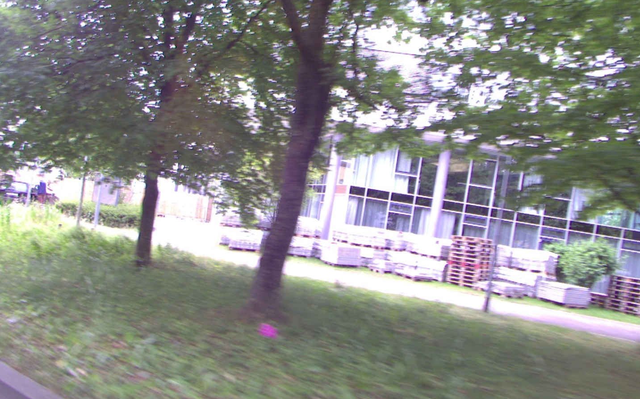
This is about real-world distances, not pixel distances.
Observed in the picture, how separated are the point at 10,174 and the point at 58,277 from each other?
1.90 m

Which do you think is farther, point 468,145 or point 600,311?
point 600,311

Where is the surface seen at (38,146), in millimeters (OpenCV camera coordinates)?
(-3631, -650, 5773)

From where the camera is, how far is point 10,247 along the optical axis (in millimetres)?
8288

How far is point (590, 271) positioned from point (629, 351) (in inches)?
269

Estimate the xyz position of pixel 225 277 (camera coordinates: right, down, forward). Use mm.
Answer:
(-1953, 1552, 9083)

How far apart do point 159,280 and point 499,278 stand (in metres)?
11.9

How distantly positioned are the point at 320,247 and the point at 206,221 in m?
22.2

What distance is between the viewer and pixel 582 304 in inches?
522

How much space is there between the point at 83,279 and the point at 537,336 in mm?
7598

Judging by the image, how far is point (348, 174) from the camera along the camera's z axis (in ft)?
77.0

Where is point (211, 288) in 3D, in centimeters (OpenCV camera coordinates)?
(-186, 148, 754)

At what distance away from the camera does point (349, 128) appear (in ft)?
31.8

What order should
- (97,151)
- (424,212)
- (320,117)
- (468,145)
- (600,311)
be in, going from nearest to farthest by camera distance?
(320,117) → (468,145) → (97,151) → (600,311) → (424,212)

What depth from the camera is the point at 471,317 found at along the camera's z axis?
8.80 m

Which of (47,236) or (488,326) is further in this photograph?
(47,236)

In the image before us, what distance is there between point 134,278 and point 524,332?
22.9 ft

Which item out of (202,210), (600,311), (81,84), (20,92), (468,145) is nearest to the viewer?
(20,92)

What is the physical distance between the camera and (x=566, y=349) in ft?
22.0

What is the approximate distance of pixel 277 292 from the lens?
532cm

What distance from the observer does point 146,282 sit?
23.2 feet

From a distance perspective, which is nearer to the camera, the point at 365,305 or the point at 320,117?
the point at 320,117

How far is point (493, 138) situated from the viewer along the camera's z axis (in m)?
7.49
